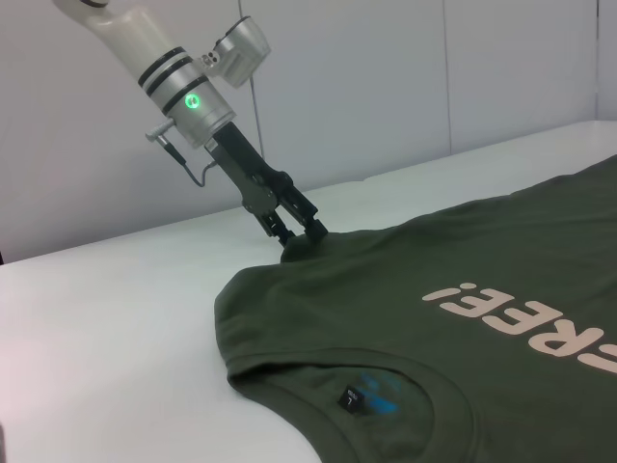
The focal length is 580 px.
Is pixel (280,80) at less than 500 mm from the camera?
No.
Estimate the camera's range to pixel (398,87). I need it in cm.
Pixel (398,87) sits 103.6 cm from the camera.
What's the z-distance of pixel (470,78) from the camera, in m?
In this image, the depth of pixel (470,78) is roughly 1.106 m.
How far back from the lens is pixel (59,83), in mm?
From the viewpoint of this photo, pixel (59,83) is 787 mm away.
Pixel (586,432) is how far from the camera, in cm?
Relative to the camera, pixel (586,432) sits at a depth of 29.7 cm.
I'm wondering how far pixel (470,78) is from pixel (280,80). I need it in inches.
The estimated distance from pixel (470,78) to pixel (280,80) is 15.5 in.
